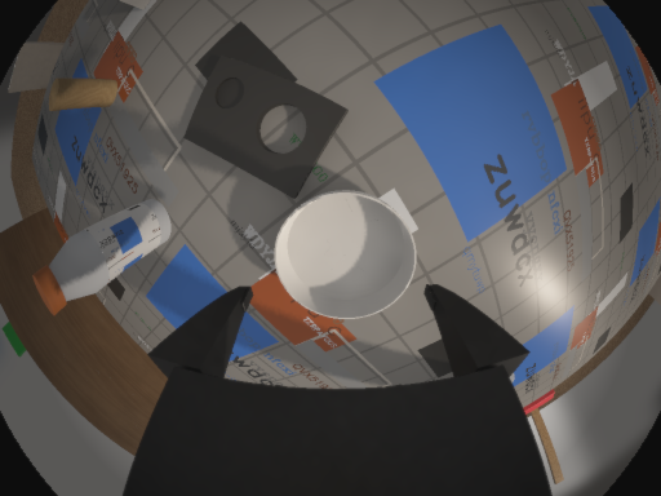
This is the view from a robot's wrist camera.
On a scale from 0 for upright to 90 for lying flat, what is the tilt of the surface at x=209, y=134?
90 degrees

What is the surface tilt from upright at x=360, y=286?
90 degrees

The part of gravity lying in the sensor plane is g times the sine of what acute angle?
26 degrees

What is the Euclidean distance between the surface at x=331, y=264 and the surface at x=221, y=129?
125 mm

